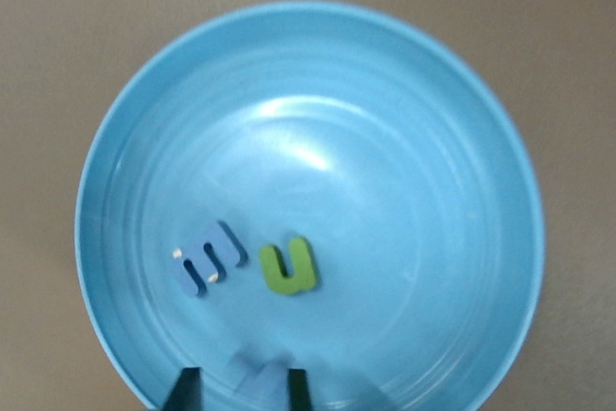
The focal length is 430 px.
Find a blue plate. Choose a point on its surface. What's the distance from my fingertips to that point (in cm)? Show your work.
Where the fingertips would meet: at (242, 408), depth ≈ 16.4 cm
Blue plate: at (440, 145), depth ≈ 17.0 cm
Forward = object depth - fingertip depth = 17.0 - 16.4 = 0.6 cm
Right of the fingertips ≈ 7.9 cm
Down from the fingertips ≈ -10.3 cm
Distance = √(forward² + right² + down²) = √(0.6² + 7.9² + (-10.3)²) = 13.0 cm
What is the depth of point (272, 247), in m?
0.192
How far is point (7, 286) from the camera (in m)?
0.251
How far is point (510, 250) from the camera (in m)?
0.162
